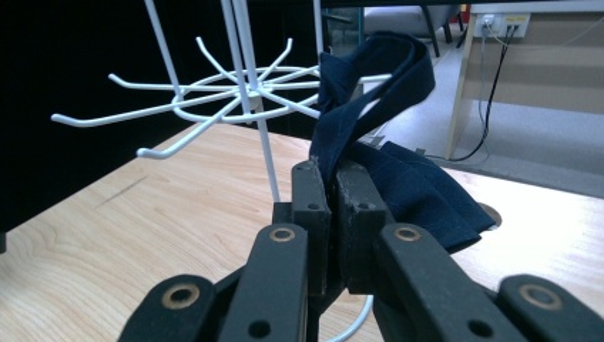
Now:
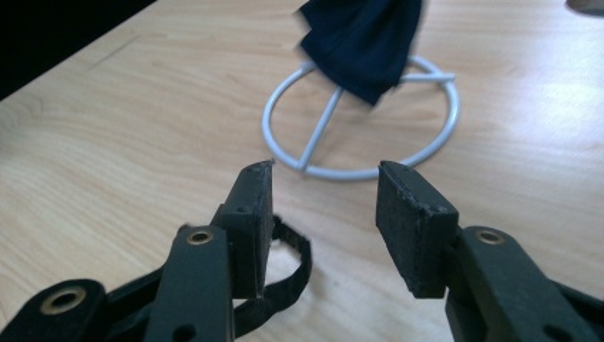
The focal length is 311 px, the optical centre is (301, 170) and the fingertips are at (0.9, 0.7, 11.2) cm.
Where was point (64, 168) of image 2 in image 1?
[71, 309]
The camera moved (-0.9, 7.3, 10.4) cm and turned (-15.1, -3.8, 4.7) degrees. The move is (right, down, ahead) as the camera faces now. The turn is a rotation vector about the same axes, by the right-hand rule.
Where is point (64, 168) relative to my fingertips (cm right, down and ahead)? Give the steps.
Match in image 1: (71, 309)
Lens distortion: small
Without the rotation = (71, 309) rotated by (15.1, 3.8, -4.7) degrees = (125, 231)
Shift in y = 231 - 168 = 63 px
Pixels from centre = 231 - 170 = 61 px
Depth = (focal length * move down - pixels from centre * move ahead) / shift = (311 * 7.3 - 61 * 10.4) / 63 = (2270.3 - 634.4) / 63 = 1635.9 / 63 = 26.0 cm
Right of the camera ≈ -20.0 cm
Down from the camera ≈ -0.2 cm
Offset = (right, down, depth) - fingertips = (-20.0, -0.2, 26.0) - (0.9, 0.7, 11.2) = (-20.9, -0.9, 14.8) cm
Would the fingertips close on that exact spot? no
